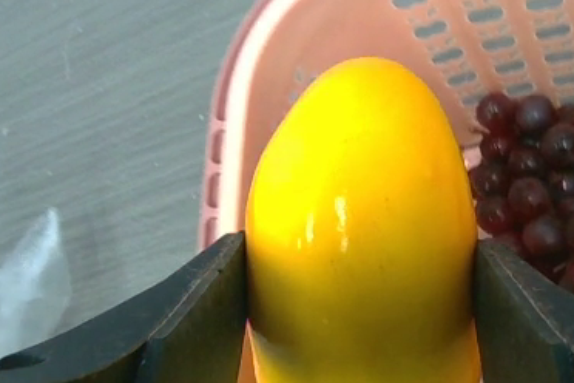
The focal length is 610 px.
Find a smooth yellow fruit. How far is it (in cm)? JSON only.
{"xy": [358, 227], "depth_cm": 12.3}
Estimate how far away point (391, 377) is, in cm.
13.0
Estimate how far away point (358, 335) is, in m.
0.126
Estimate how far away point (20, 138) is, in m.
0.514
